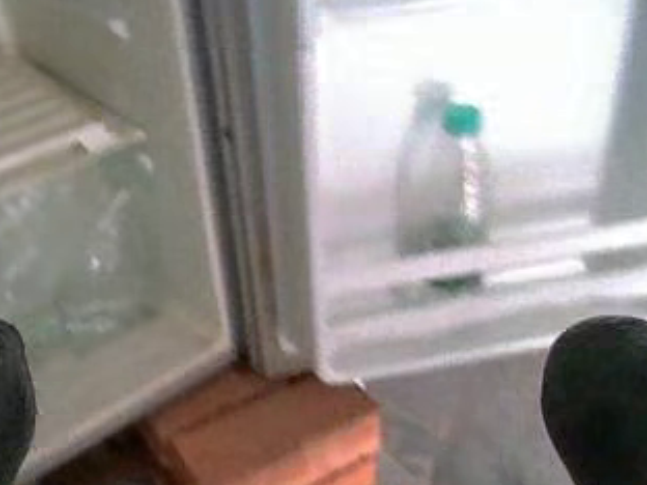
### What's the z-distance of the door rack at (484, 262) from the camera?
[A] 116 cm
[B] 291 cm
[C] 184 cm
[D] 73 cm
[D] 73 cm

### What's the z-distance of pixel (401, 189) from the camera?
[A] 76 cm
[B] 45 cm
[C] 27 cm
[A] 76 cm

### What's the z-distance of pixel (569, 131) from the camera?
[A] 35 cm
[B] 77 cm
[B] 77 cm

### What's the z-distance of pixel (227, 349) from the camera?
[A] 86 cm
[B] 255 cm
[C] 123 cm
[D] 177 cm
[A] 86 cm

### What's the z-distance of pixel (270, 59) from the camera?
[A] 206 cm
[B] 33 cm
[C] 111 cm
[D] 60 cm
[D] 60 cm

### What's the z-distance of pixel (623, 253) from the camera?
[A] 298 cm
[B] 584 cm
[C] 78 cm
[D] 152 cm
[C] 78 cm

